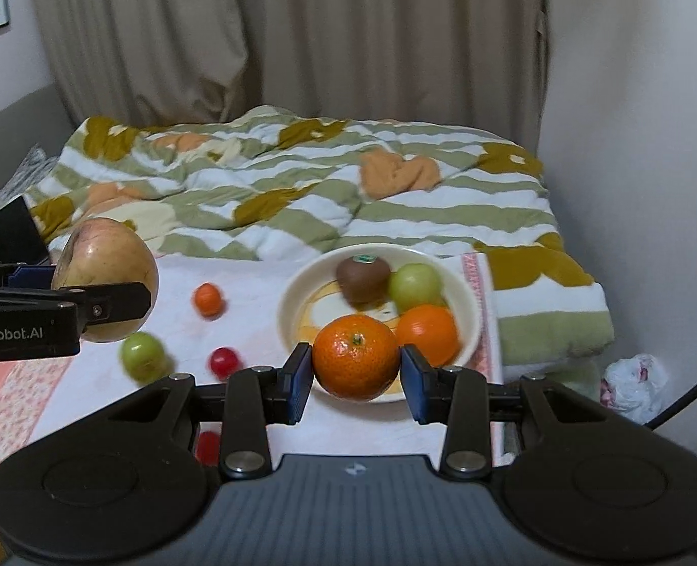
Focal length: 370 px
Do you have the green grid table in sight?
Nope.
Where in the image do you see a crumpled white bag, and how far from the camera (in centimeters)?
(x=635, y=382), 55.8 centimeters
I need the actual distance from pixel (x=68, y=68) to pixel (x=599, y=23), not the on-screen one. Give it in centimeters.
The distance is about 205.8 centimeters.
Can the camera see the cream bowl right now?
Yep.
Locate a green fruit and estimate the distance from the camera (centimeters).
(x=417, y=287), 36.2 centimeters
